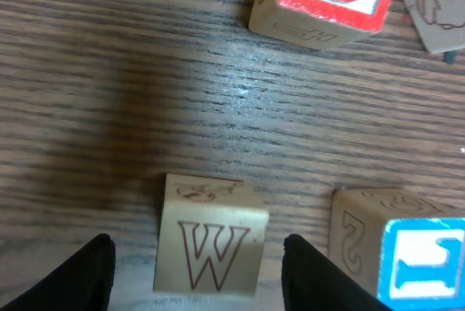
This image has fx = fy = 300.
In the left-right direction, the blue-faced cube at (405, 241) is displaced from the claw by 6.3 centimeters to the right.
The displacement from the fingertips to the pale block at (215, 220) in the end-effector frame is 0.7 centimeters to the right, 1.7 centimeters up and 0.5 centimeters back.
